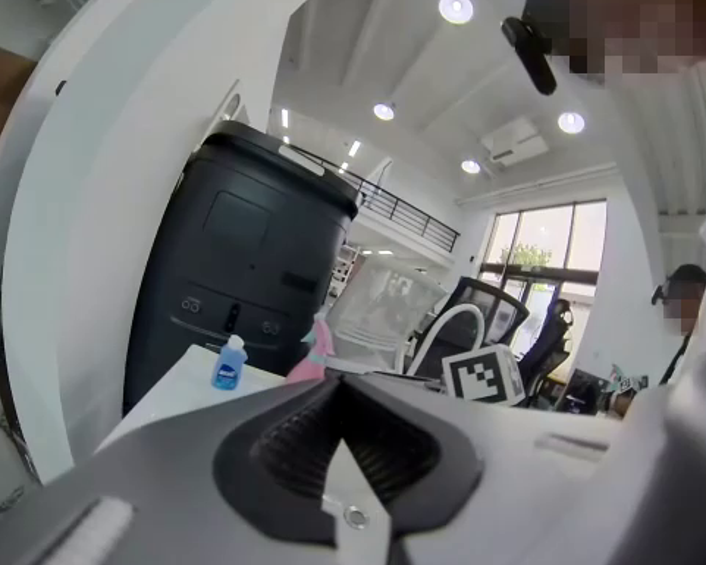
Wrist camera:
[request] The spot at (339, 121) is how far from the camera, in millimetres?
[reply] Looks like 5012 mm.
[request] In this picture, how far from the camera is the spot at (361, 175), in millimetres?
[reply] 6180 mm from the camera.
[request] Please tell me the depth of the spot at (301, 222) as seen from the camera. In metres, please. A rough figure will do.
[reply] The depth is 0.60 m.
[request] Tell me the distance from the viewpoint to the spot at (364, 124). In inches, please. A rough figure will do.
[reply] It's 200 in away.
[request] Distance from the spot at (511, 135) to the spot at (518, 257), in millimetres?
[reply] Around 3042 mm.
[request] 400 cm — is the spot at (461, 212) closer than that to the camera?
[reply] No.
